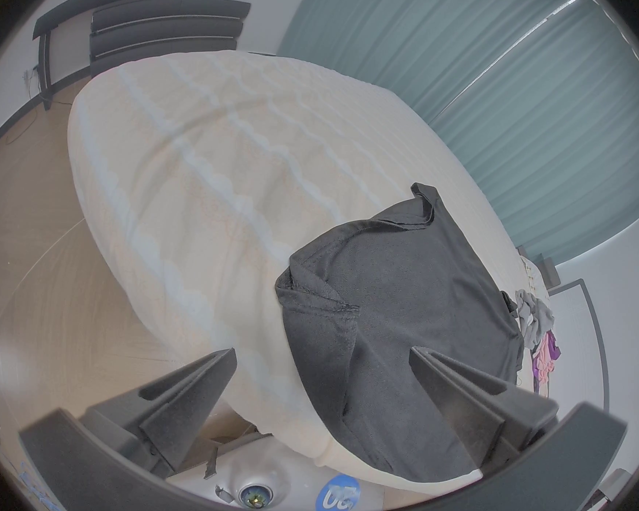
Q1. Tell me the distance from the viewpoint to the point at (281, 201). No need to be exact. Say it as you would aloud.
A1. sixteen centimetres

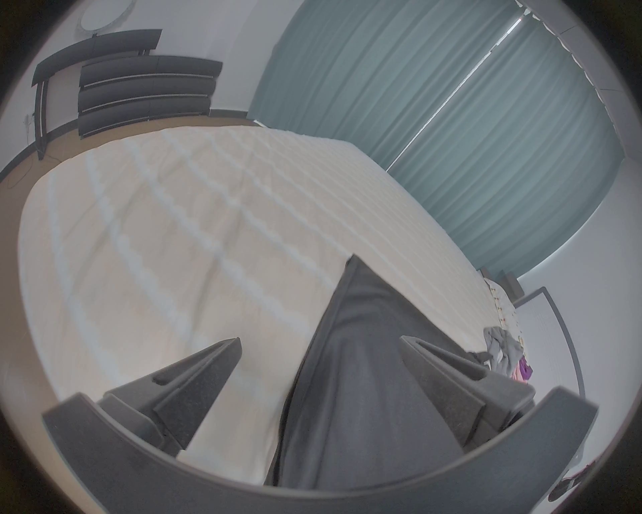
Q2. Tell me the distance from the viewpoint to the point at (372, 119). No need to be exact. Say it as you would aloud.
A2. one hundred thirteen centimetres

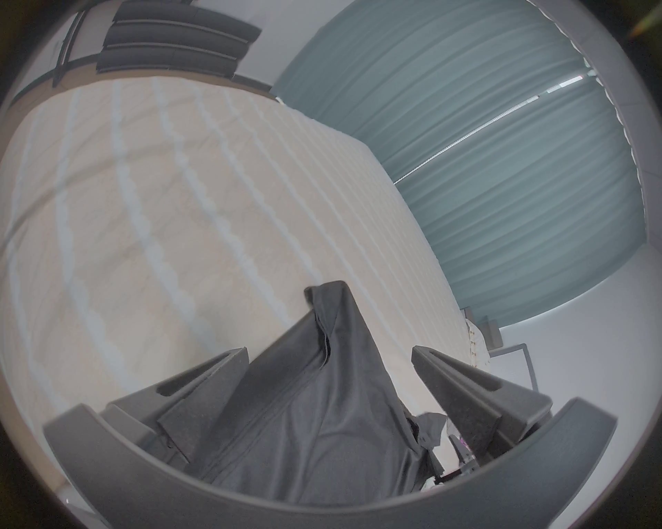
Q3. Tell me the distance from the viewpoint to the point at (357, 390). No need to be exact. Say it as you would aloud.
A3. twenty-one centimetres

